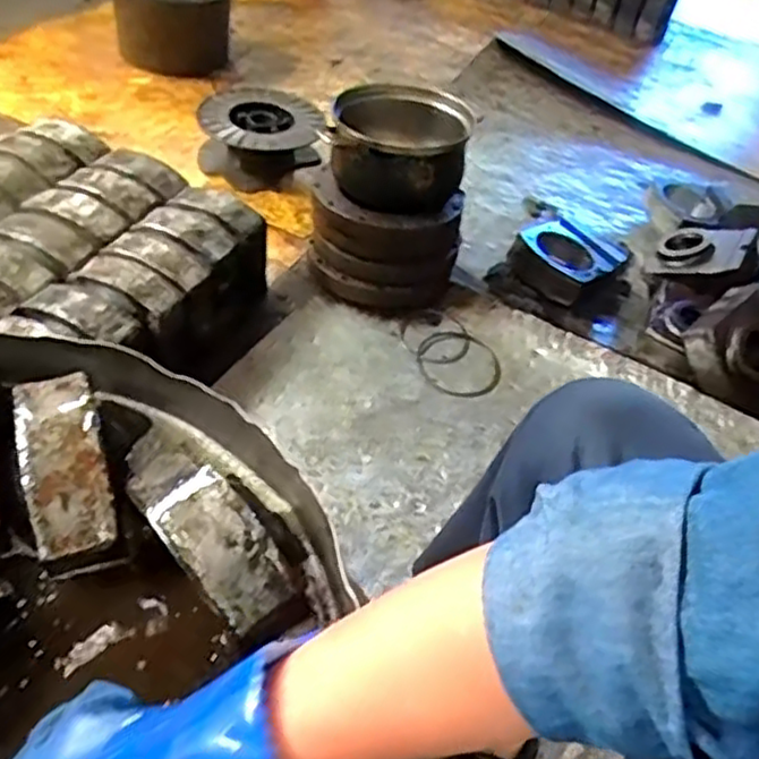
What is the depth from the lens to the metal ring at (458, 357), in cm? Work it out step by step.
Opposite edges: (416, 362), (500, 362)
True span across the view ≈ 13.8 cm
Span in the image = 500 − 416 = 84 px
Focal length ≈ 780 px
Distance = focal length × true span / span in the image = 780 × 13.8 / 84 = 128.1 cm
